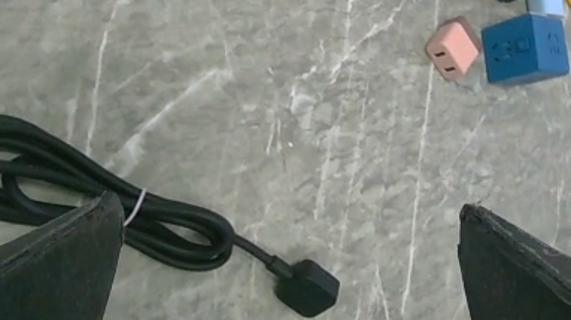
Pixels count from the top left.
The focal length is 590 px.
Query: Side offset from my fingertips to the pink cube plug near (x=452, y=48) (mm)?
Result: 130 millimeters to the right
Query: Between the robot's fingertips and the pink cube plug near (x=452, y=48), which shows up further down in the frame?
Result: The robot's fingertips
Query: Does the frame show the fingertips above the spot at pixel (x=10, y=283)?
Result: Yes
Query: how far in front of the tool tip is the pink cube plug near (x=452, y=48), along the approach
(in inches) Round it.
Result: About 13 inches
